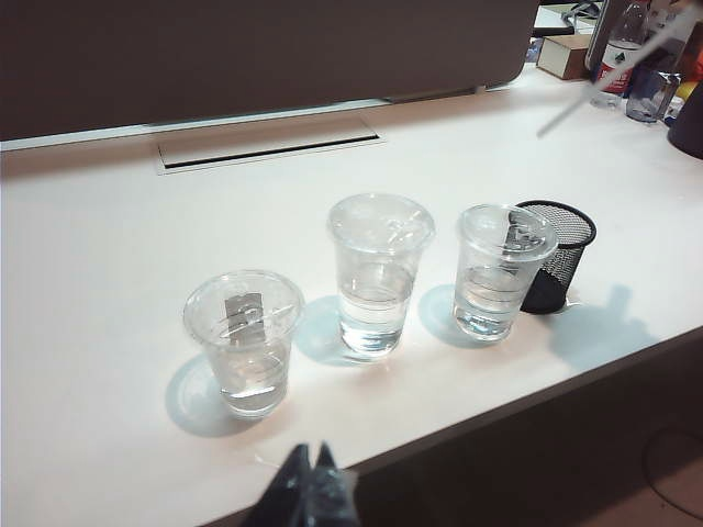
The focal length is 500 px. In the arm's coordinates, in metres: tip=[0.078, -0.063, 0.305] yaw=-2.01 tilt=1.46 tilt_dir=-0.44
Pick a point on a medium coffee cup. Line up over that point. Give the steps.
Medium coffee cup: at (501, 271)
Going straight down, the gripper lands: below the picture
Offset right in the picture ≈ 0.139 m
Offset up in the picture ≈ 0.315 m
Picture right, in the arm's axes = (cos(yaw), sin(yaw)) = (cos(-2.01), sin(-2.01)) = (-0.425, -0.905)
Picture up, in the arm's axes = (-sin(yaw), cos(yaw)) = (0.905, -0.425)
Move = offset right × picture right + offset up × picture up = 0.139 × (-0.425, -0.905) + 0.315 × (0.905, -0.425) = (0.226, -0.260) m
Target = tip + move = (0.078, -0.063) + (0.226, -0.260) = (0.304, -0.323) m
Length of the move = √(0.226² + (-0.260)²) = 0.344 m
Lined up to begin with (within 0.02 m)? 0.344 ≥ 0.02, so no
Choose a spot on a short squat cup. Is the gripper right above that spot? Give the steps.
Short squat cup: at (244, 343)
Going straight down, the gripper lands: below the picture
Offset right in the picture ≈ -0.079 m
Offset up in the picture ≈ 0.222 m
Picture right, in the arm's axes = (cos(yaw), sin(yaw)) = (cos(-2.01), sin(-2.01)) = (-0.425, -0.905)
Picture up, in the arm's axes = (-sin(yaw), cos(yaw)) = (0.905, -0.425)
Move = offset right × picture right + offset up × picture up = -0.079 × (-0.425, -0.905) + 0.222 × (0.905, -0.425) = (0.234, -0.023) m
Target = tip + move = (0.078, -0.063) + (0.234, -0.023) = (0.312, -0.086) m
Length of the move = √(0.234² + (-0.023)²) = 0.235 m
Lined up (within 0.02 m)? 0.235 ≥ 0.02, so no
